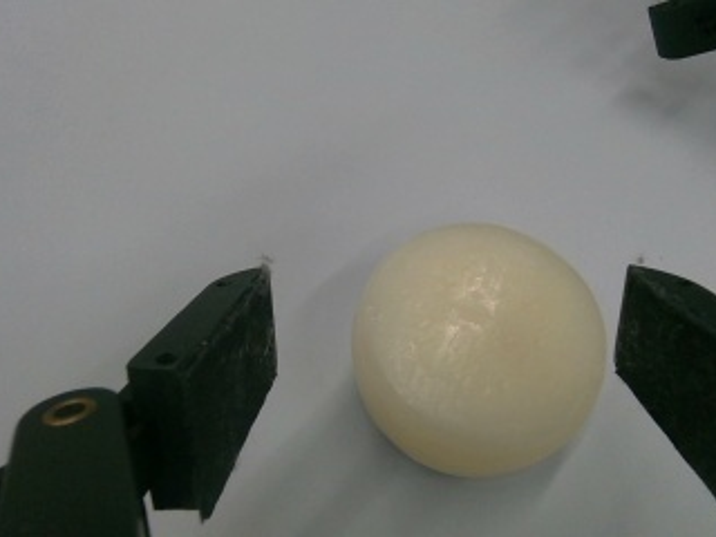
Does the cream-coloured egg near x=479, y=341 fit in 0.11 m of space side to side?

Yes.

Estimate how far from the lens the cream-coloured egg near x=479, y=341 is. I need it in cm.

12.0 cm.

